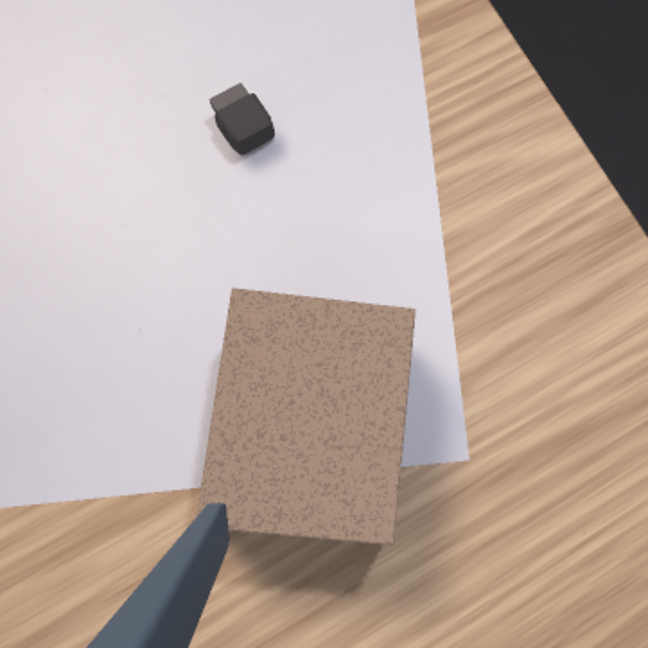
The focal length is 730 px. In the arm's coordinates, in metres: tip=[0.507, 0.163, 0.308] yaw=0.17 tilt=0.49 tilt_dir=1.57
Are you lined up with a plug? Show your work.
Plug: at (243, 119)
Spot straight below the gripper: (390, 514)
Error right in the image ~ -0.077 m
Error up in the image ~ 0.226 m
Image right, in the arm's axes = (cos(yaw), sin(yaw)) = (cos(0.17), sin(0.17)) = (0.986, 0.169)
Image up, in the arm's axes = (-sin(yaw), cos(yaw)) = (-0.169, 0.986)
Move = error right * image right + error up * image up = -0.077 * (0.986, 0.169) + 0.226 * (-0.169, 0.986) = (-0.114, 0.210) m
New position = tip + move = (0.507, 0.163) + (-0.114, 0.210) = (0.393, 0.373) m
Distance to move = sqrt((-0.114)**2 + 0.210**2) = 0.239 m
Lined up (within 0.02 m)? 0.239 >= 0.02, so no
